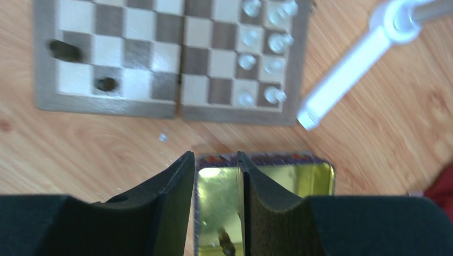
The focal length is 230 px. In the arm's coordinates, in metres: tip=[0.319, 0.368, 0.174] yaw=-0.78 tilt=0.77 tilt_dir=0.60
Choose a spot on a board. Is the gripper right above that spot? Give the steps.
Board: at (129, 47)
Going straight down, the gripper lands at: (198, 129)
Error right in the picture: about -0.073 m
Error up in the picture: about 0.092 m
Picture right, in the arm's axes = (cos(yaw), sin(yaw)) = (cos(-0.78), sin(-0.78)) = (0.711, -0.703)
Picture up, in the arm's axes = (-sin(yaw), cos(yaw)) = (0.703, 0.711)
Move = error right * picture right + error up * picture up = -0.073 * (0.711, -0.703) + 0.092 * (0.703, 0.711) = (0.013, 0.117) m
New position = tip + move = (0.319, 0.368) + (0.013, 0.117) = (0.332, 0.485) m
Length of the move = sqrt(0.013^2 + 0.117^2) = 0.118 m
Lined up (within 0.02 m)? 0.118 >= 0.02, so no
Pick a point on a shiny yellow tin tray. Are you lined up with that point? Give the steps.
Shiny yellow tin tray: at (299, 170)
Going straight down, the gripper lands at: (198, 129)
Error right in the picture: about 0.143 m
Error up in the picture: about -0.062 m
Picture right, in the arm's axes = (cos(yaw), sin(yaw)) = (cos(-0.78), sin(-0.78)) = (0.711, -0.703)
Picture up, in the arm's axes = (-sin(yaw), cos(yaw)) = (0.703, 0.711)
Move = error right * picture right + error up * picture up = 0.143 * (0.711, -0.703) + (-0.062) * (0.703, 0.711) = (0.058, -0.145) m
New position = tip + move = (0.319, 0.368) + (0.058, -0.145) = (0.377, 0.223) m
Length of the move = sqrt(0.058^2 + (-0.145)^2) = 0.156 m
Lined up (within 0.02 m)? 0.156 >= 0.02, so no
